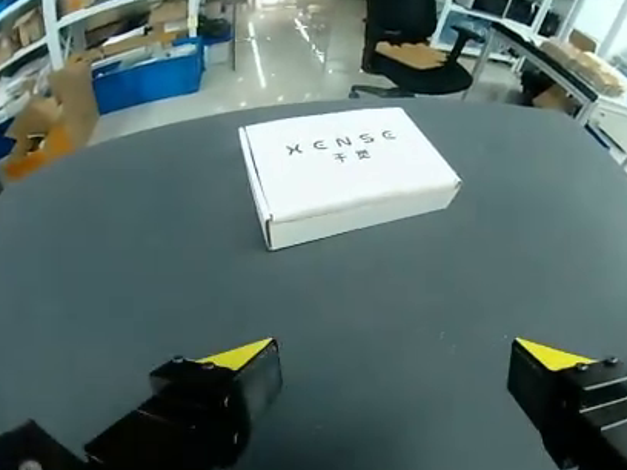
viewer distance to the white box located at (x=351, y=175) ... 30.5 centimeters
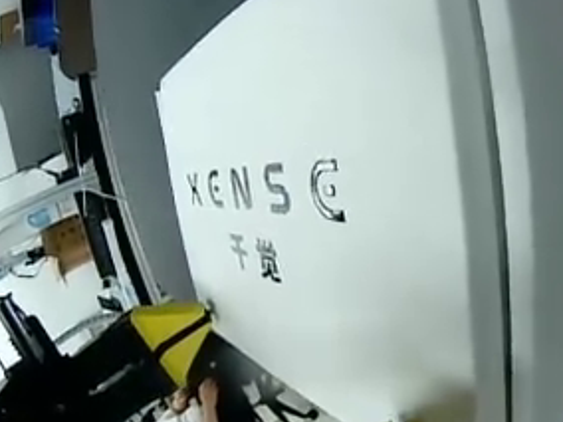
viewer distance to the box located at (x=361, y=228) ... 8.7 centimeters
